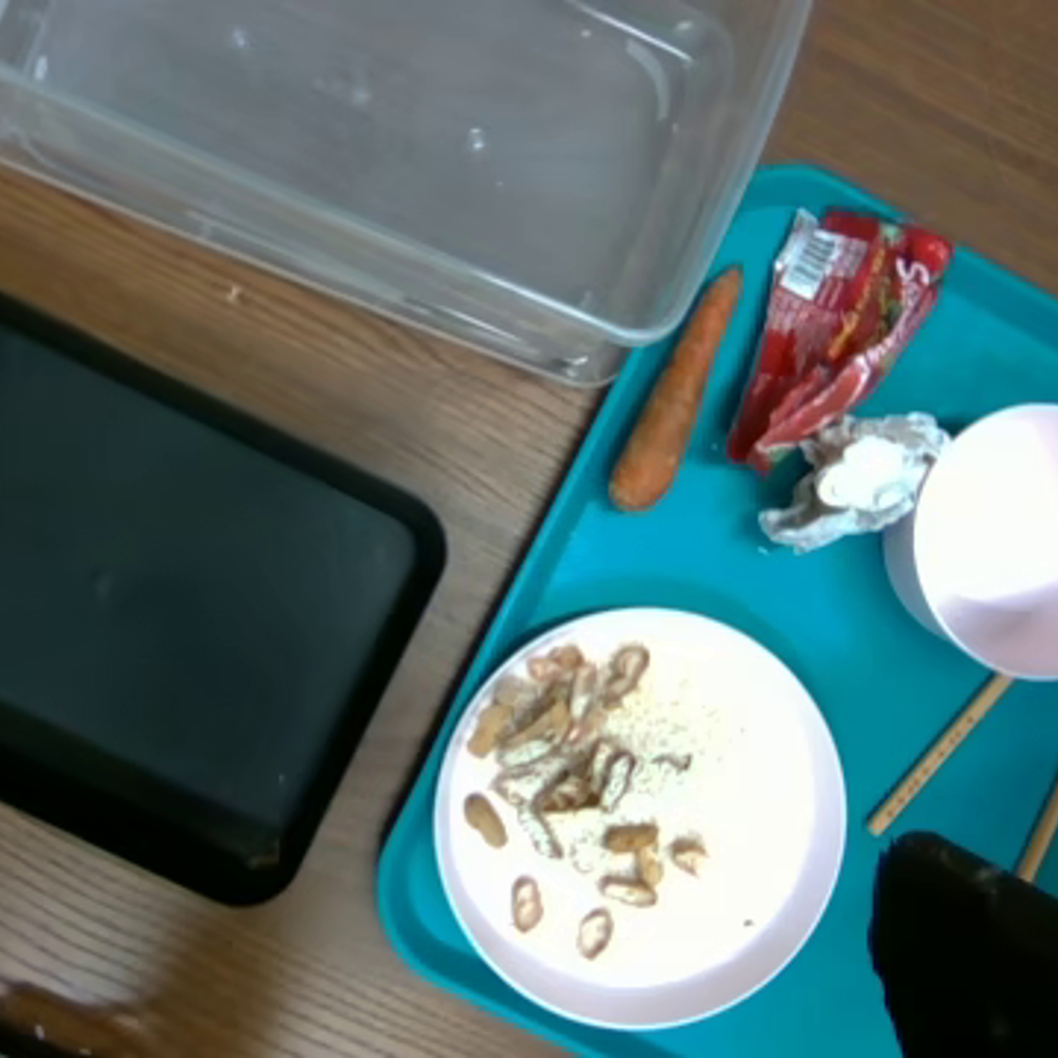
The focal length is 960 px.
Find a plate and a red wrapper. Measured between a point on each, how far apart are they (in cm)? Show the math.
Plate: pixel (703, 944), depth ≈ 43.6 cm
Red wrapper: pixel (862, 265), depth ≈ 43.7 cm
Gap in the image plane ≈ 32.0 cm
Depth gap = 43.7 - 43.6 = 0.1 cm
Straight-line distance = sqrt(gap in the image plane^2 + depth gap^2) = sqrt(32.0^2 + 0.1^2) = 32.0 cm
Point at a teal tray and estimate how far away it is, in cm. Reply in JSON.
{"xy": [1003, 351], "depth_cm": 46.2}
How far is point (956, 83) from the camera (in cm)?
46.6
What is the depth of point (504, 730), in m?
0.428
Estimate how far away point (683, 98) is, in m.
0.448
